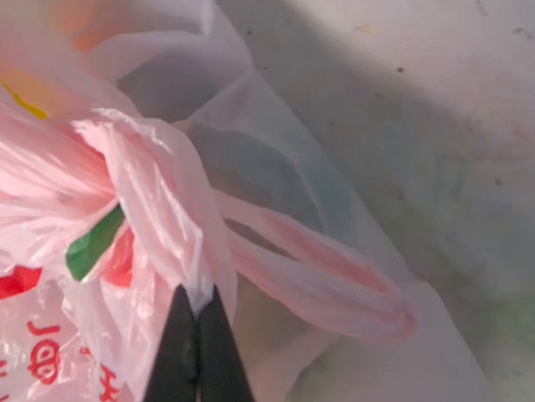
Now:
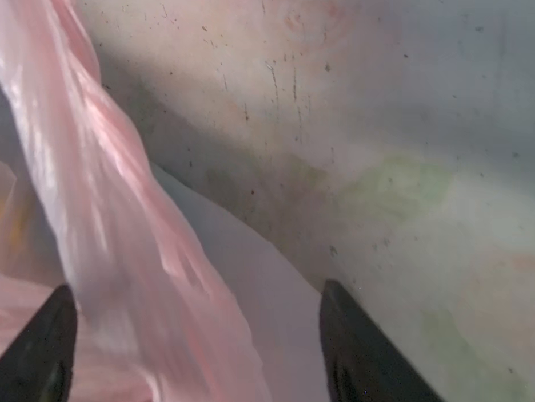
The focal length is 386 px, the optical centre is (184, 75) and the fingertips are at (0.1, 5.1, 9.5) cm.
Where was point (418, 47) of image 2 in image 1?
out of view
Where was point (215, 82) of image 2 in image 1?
[376, 150]
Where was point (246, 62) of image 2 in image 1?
[413, 144]
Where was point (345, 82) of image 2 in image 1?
[512, 202]
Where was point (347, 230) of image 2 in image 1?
[480, 346]
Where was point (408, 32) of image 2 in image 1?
out of view
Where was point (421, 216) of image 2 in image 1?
out of view
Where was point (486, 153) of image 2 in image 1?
out of view
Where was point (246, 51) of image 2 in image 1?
[417, 134]
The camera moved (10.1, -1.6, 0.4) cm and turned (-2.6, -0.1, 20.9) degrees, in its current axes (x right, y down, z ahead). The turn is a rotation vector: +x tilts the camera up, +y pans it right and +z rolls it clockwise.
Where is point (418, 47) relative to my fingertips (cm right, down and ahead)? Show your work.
In image 1: out of view, so can't triangulate
Depth by eye ~ 19.4 cm
Right of the camera = (x - centre x) * depth / focal length = (418 - 184) * 19.4 / 386 = 11.8 cm
Down from the camera = (y - centre y) * depth / focal length = (47 - 75) * 19.4 / 386 = -1.4 cm
Offset = (right, down, depth) - fingertips = (11.8, -1.4, 19.4) - (0.1, 5.1, 9.5) = (11.7, -6.5, 9.9) cm
Would closing now pinch that exact spot? no
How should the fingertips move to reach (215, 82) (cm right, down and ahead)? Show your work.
In image 1: (376, 150)
Lens distortion: small
Corrected for the turn = (376, 150) rotated by (2.6, 0.1, -20.9) degrees = (387, 59)
Shift in x = 387 - 215 = 172 px
Pixels from centre = 387 - 184 = 203 px
Depth = (focal length * move right - pixels from centre * move ahead) / shift = (386 * 10.1 - 203 * 0.4) / 172 = (3898.6 - 81.2) / 172 = 3817.4 / 172 = 22.2 cm
Right of the camera = (x - centre x) * depth / focal length = (215 - 184) * 22.2 / 386 = 1.8 cm
Down from the camera = (y - centre y) * depth / focal length = (82 - 75) * 22.2 / 386 = 0.4 cm
Offset = (right, down, depth) - fingertips = (1.8, 0.4, 22.2) - (0.1, 5.1, 9.5) = (1.7, -4.7, 12.7) cm
Would closing now pinch that exact spot? no
